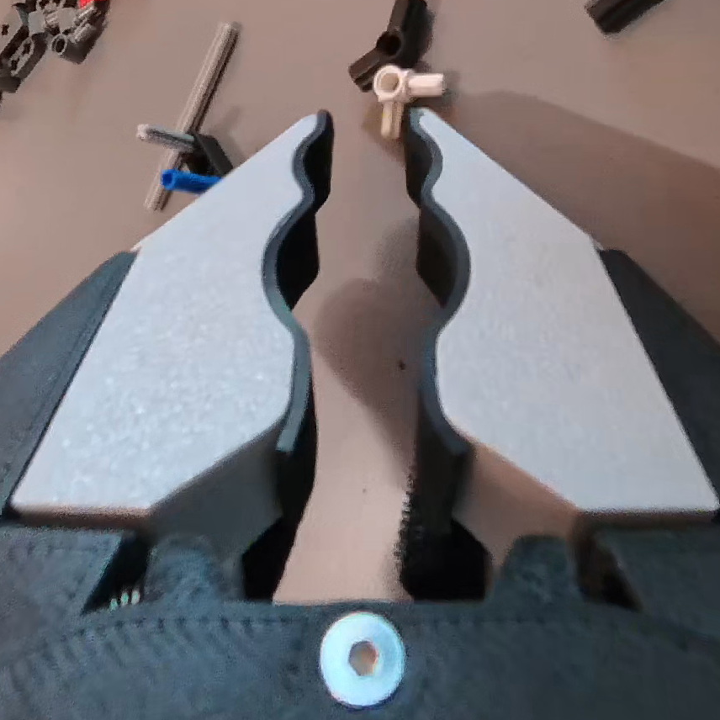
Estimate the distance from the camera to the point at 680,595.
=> 6.3 cm
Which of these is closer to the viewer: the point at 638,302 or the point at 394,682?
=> the point at 394,682
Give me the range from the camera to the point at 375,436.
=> 15.8 cm
